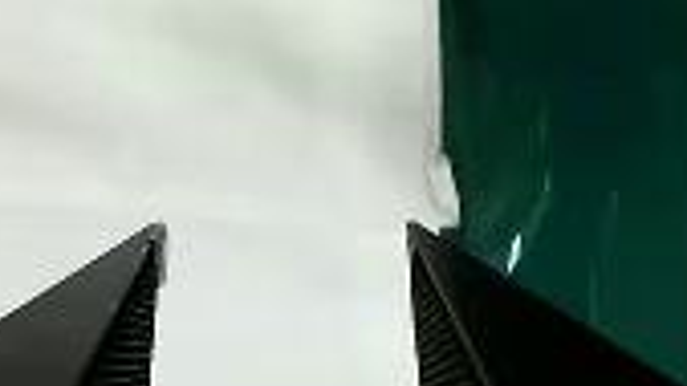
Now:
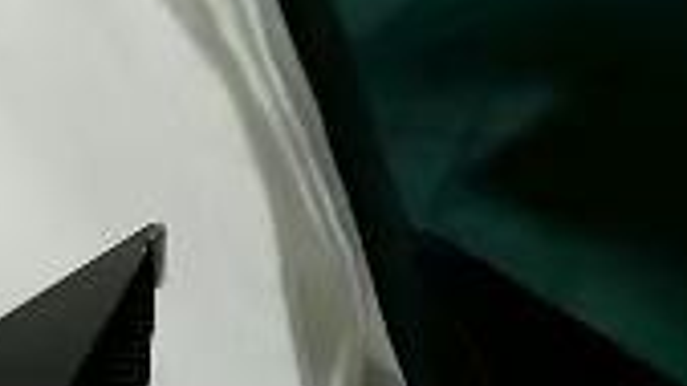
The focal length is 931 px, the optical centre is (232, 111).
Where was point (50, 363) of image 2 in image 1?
on the gripper
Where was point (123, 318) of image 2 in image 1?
on the gripper
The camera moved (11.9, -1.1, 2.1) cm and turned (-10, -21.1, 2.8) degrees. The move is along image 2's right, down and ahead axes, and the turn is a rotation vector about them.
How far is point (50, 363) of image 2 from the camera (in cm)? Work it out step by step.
Same point in image 1: it moves with the camera, so can't triangulate
Estimated depth ~ 11.2 cm
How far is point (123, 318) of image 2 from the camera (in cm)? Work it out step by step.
Same point in image 1: it moves with the camera, so can't triangulate
Estimated depth ~ 13.6 cm
